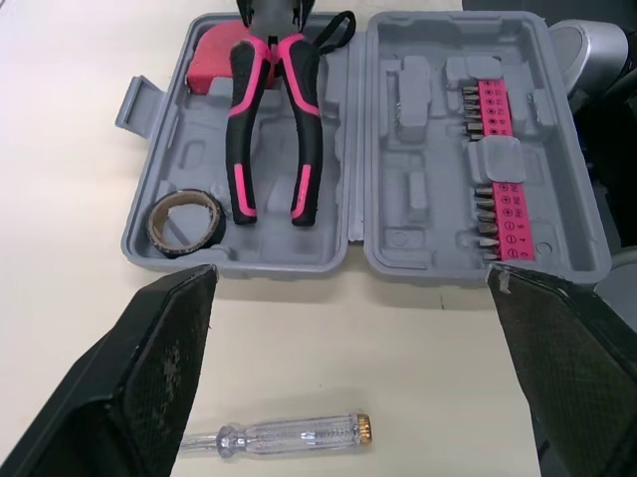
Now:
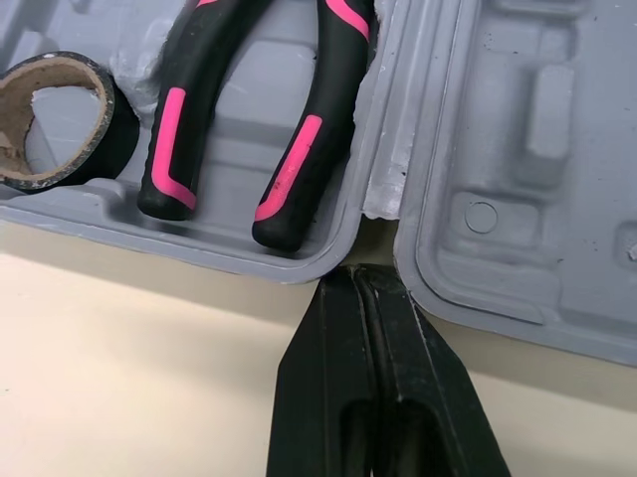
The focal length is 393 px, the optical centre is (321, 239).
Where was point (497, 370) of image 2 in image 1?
[419, 304]
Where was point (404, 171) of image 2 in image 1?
[362, 220]
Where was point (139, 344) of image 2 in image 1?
[243, 326]
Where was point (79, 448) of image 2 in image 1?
[220, 384]
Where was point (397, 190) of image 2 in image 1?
[361, 227]
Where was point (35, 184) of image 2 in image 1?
[186, 250]
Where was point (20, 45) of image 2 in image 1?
[160, 188]
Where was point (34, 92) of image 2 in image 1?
[169, 209]
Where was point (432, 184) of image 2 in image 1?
[374, 223]
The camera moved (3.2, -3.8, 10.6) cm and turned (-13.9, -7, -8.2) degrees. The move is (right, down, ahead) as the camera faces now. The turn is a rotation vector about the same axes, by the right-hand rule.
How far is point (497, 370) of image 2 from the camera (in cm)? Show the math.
Same point in image 1: (419, 304)
Lens distortion: small
Corrected for the turn = (419, 304) rotated by (13.9, 7, 8.2) degrees = (466, 226)
Parallax in y = 226 − 370 = -144 px
Pixels from centre = 226 − 239 = -13 px
Depth = (focal length × move down − pixels from centre × move ahead) ÷ parallax = (393 × (-3.8) − (-13) × 10.6) ÷ (-144) = (-1493.4 − (-137.8)) ÷ (-144) = -1355.6 ÷ (-144) = 9.4 cm
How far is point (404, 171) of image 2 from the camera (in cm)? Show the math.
Same point in image 1: (362, 220)
Lens distortion: small
Corrected for the turn = (362, 220) rotated by (13.9, 7, 8.2) degrees = (424, 130)
Parallax in y = 130 − 171 = -41 px
Pixels from centre = 130 − 239 = -109 px
Depth = (focal length × move down − pixels from centre × move ahead) ÷ parallax = (393 × (-3.8) − (-109) × 10.6) ÷ (-41) = (-1493.4 − (-1155.4)) ÷ (-41) = -338 ÷ (-41) = 8.2 cm
